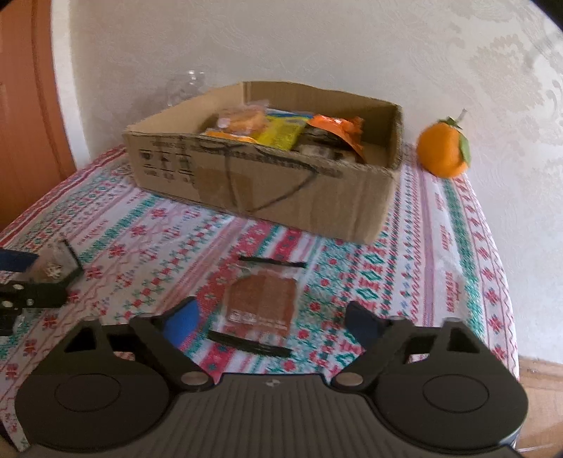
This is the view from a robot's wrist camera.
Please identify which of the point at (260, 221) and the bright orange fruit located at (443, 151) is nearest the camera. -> the point at (260, 221)
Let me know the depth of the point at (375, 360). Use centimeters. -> 6.3 cm
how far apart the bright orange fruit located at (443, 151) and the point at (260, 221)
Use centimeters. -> 27.1 cm
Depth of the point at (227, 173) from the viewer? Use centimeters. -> 19.3 cm
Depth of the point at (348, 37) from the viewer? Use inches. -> 12.3 in
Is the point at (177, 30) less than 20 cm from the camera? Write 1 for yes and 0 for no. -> 0
